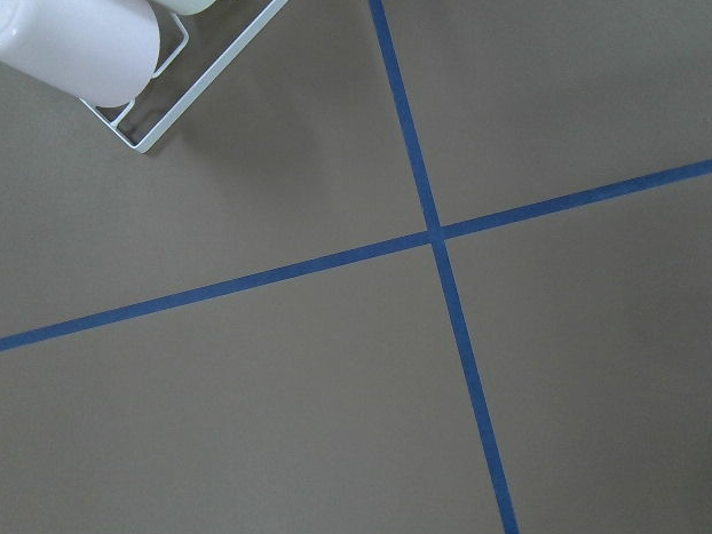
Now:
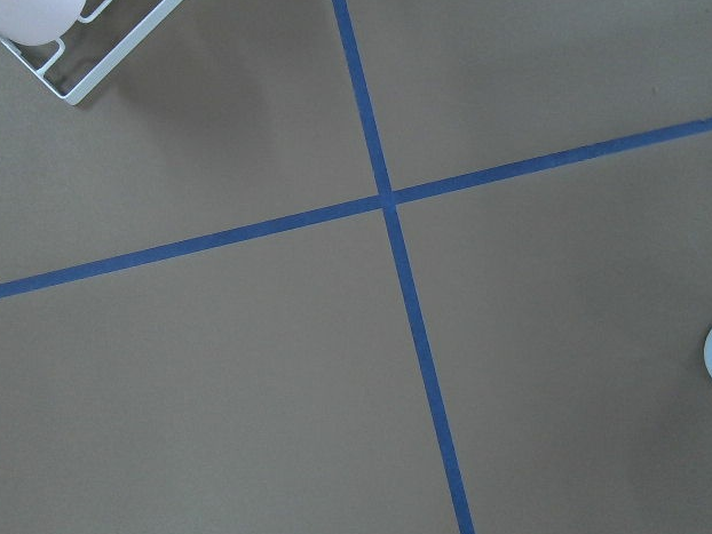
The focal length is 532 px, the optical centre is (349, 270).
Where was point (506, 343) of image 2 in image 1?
[556, 375]
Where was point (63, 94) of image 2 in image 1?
[134, 144]
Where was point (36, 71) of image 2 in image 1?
[109, 124]
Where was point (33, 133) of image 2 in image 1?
[107, 179]
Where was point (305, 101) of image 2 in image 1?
[355, 142]
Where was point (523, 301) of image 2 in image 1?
[573, 333]
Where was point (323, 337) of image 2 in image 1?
[375, 368]
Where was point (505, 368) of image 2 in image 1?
[555, 400]
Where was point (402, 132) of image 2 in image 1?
[449, 169]
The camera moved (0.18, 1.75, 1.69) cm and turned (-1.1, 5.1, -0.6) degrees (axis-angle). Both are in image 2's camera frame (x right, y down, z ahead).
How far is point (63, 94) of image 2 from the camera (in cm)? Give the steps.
In image 1: (134, 144)
Lens distortion: small
Without the rotation = (134, 144) rotated by (1.1, -5.1, 0.6) degrees = (77, 125)
Parallax in y = 125 − 94 = 31 px
Pixels from centre = 125 − 270 = -145 px
Depth = (focal length × move down − pixels from centre × move ahead) ÷ parallax = (532 × 1.75 − (-145) × 1.69) ÷ 31 = (931 − (-245.05)) ÷ 31 = 1176.05 ÷ 31 = 37.9 cm
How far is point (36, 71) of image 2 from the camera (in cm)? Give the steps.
In image 1: (109, 124)
Lens distortion: small
Without the rotation = (109, 124) rotated by (1.1, -5.1, 0.6) degrees = (50, 103)
Parallax in y = 103 − 71 = 32 px
Pixels from centre = 103 − 270 = -167 px
Depth = (focal length × move down − pixels from centre × move ahead) ÷ parallax = (532 × 1.75 − (-167) × 1.69) ÷ 32 = (931 − (-282.23)) ÷ 32 = 1213.23 ÷ 32 = 37.9 cm
